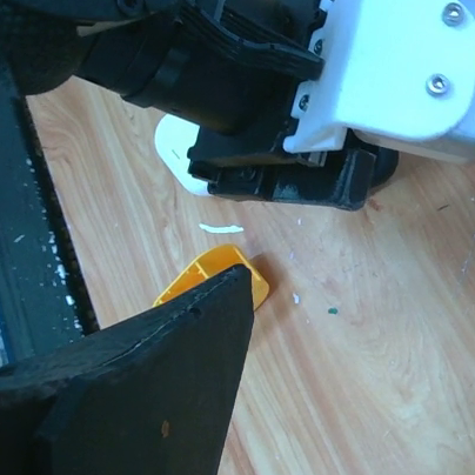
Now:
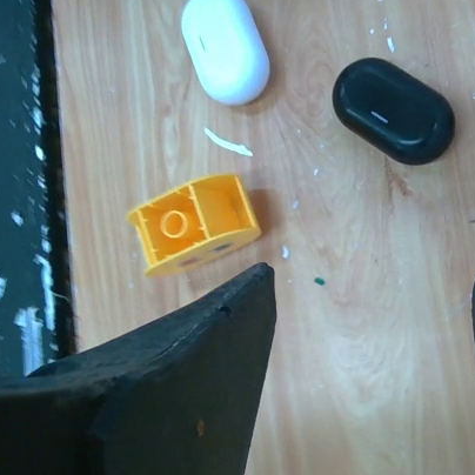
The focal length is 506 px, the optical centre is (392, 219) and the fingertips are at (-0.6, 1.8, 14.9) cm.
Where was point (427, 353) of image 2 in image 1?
[445, 336]
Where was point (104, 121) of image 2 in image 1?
[115, 251]
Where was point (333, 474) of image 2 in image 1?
out of view
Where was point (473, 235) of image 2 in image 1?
[445, 219]
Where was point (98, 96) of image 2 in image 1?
[105, 234]
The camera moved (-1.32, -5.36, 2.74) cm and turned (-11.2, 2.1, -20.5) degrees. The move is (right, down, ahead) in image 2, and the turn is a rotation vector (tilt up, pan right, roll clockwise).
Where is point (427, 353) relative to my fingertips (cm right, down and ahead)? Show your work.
Match in image 1: (445, 336)
Lens distortion: small
Without the rotation = (445, 336) rotated by (11.2, -2.1, 20.5) degrees = (400, 244)
Shift in y = 244 - 353 = -109 px
Pixels from centre = 244 - 219 = 25 px
Depth = (focal length * move down - pixels from centre * move ahead) / shift = (506 * (-5.36) - 25 * 2.74) / (-109) = (-2712.16 - 68.5) / (-109) = -2780.66 / (-109) = 25.5 cm
Right of the camera = (x - centre x) * depth / focal length = (427 - 392) * 25.5 / 506 = 1.8 cm
Down from the camera = (y - centre y) * depth / focal length = (353 - 219) * 25.5 / 506 = 6.8 cm
From the fingertips = (right, down, depth) - fingertips = (1.8, 6.8, 25.5) - (-0.6, 1.8, 14.9) = (2.4, 5.0, 10.6) cm
Between the fingers? no
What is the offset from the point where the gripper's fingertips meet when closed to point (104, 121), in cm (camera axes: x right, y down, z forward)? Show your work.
Match in image 1: (115, 251)
Lens distortion: small
Without the rotation = (115, 251) rotated by (11.2, -2.1, 20.5) degrees = (108, 46)
Shift in y = 46 - 121 = -75 px
Pixels from centre = 46 - 219 = -173 px
Depth = (focal length * move down - pixels from centre * move ahead) / shift = (506 * (-5.36) - (-173) * 2.74) / (-75) = (-2712.16 - (-474.02)) / (-75) = -2238.14 / (-75) = 29.8 cm
Right of the camera ~ -17.1 cm
Down from the camera ~ -5.8 cm
From the fingertips = (right, down, depth) - fingertips = (-17.1, -5.8, 29.8) - (-0.6, 1.8, 14.9) = (-16.5, -7.6, 14.9) cm
Between the fingers? no
